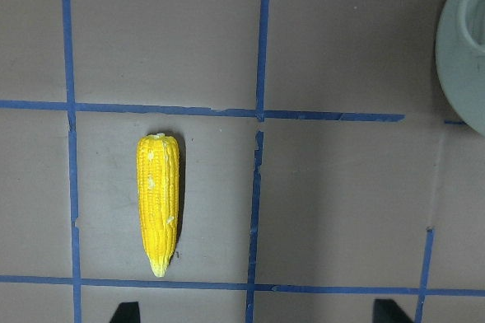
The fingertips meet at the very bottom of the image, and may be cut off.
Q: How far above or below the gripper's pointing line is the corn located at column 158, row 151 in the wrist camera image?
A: 50 millimetres up.
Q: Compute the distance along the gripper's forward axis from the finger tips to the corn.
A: 290 millimetres.
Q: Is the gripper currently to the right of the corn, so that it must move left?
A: Yes.
